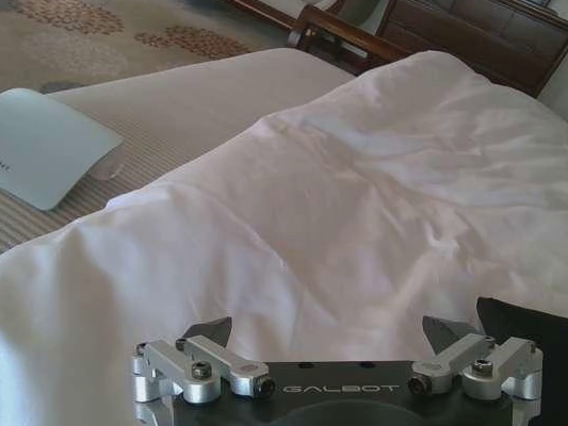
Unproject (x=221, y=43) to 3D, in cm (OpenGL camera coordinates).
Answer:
(-39.4, 107.5, -272.3)

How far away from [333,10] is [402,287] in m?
2.66

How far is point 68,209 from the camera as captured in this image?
56.7 centimetres

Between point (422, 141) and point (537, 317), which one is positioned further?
point (422, 141)

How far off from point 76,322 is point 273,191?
206mm

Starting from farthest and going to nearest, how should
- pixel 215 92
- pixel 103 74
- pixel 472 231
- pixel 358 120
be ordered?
pixel 103 74 > pixel 215 92 > pixel 358 120 > pixel 472 231

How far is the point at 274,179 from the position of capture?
0.41 meters

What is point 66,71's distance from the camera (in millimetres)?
1820

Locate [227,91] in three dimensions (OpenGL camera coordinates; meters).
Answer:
(-0.136, 0.297, -1.047)

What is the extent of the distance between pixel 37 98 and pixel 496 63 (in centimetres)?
266.9

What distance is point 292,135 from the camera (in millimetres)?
536

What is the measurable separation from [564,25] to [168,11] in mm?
2444

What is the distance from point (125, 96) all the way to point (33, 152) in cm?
32.3

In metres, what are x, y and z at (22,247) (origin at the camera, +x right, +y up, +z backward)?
(-0.158, -0.021, -0.262)

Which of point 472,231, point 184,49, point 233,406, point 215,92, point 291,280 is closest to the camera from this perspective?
point 233,406

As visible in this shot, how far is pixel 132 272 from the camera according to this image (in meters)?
0.27

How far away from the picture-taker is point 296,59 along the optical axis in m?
1.45

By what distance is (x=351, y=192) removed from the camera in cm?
48.0

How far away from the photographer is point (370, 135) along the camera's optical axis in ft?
2.12

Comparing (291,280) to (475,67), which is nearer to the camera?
(291,280)

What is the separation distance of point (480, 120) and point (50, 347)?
944 mm

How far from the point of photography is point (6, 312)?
223mm

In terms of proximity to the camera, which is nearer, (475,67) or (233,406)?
(233,406)
